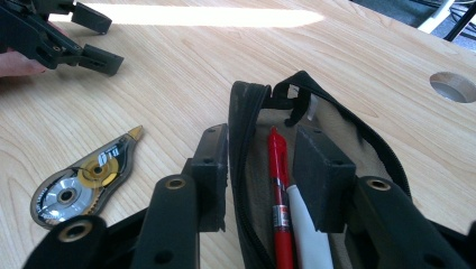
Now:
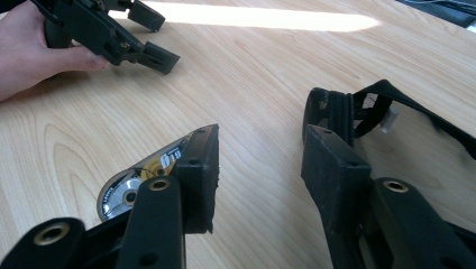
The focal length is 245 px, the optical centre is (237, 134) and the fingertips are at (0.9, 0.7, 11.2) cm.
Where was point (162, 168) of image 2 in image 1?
[99, 166]
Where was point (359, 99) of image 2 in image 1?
[283, 90]
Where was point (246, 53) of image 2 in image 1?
[192, 51]
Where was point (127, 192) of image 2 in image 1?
[62, 191]
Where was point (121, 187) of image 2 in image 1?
[57, 187]
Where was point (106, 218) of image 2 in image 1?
[40, 218]
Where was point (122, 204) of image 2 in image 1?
[57, 203]
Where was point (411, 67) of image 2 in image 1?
[347, 59]
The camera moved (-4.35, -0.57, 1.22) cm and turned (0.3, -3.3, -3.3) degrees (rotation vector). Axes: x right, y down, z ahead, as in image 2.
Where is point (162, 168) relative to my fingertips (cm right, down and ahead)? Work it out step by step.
In image 1: (99, 166)
Lens distortion: small
Without the rotation = (99, 166) rotated by (-0.3, 3.3, 3.3) degrees = (115, 159)
Disparity in x = 115 - 162 = -47 px
Pixels from centre = 115 - 237 = -122 px
Depth = (focal length × move right - pixels from centre × move ahead) / disparity = (245 × (-4.35) - (-122) × 1.22) / (-47) = (-1065.75 - (-148.84)) / (-47) = -916.91 / (-47) = 19.5 cm
Right of the camera = (x - centre x) × depth / focal length = (162 - 237) × 19.5 / 245 = -6.0 cm
Down from the camera = (y - centre y) × depth / focal length = (168 - 134) × 19.5 / 245 = 2.7 cm
From the fingertips = (right, down, depth) - fingertips = (-6.0, 2.7, 19.5) - (0.9, 0.7, 11.2) = (-6.9, 2.0, 8.3) cm
Would closing now pinch that exact spot? no
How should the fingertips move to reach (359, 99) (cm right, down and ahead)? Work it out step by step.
In image 1: (283, 90)
Lens distortion: small
Without the rotation = (283, 90) rotated by (-0.3, 3.3, 3.3) degrees = (300, 94)
Disparity in x = 300 - 359 = -59 px
Pixels from centre = 300 - 237 = 63 px
Depth = (focal length × move right - pixels from centre × move ahead) / disparity = (245 × (-4.35) - 63 × 1.22) / (-59) = (-1065.75 - 76.86) / (-59) = -1142.61 / (-59) = 19.4 cm
Right of the camera = (x - centre x) × depth / focal length = (359 - 237) × 19.4 / 245 = 9.7 cm
Down from the camera = (y - centre y) × depth / focal length = (99 - 134) × 19.4 / 245 = -2.8 cm
From the fingertips = (right, down, depth) - fingertips = (9.7, -2.8, 19.4) - (0.9, 0.7, 11.2) = (8.8, -3.5, 8.2) cm
Would closing now pinch that exact spot? no
